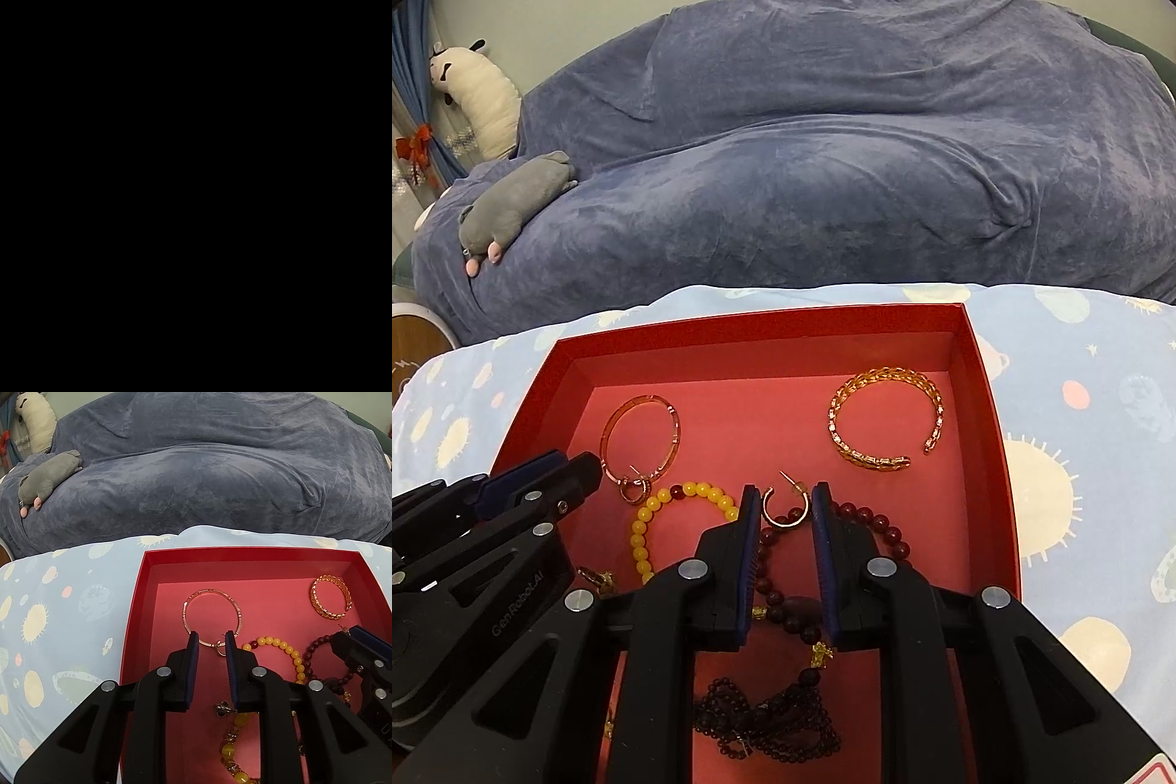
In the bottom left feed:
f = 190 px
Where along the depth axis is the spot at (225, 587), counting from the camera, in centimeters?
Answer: 19.3
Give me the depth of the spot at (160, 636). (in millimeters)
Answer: 168
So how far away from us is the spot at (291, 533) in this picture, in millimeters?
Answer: 680
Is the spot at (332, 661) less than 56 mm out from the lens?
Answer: nope
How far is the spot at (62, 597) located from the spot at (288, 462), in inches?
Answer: 33.9
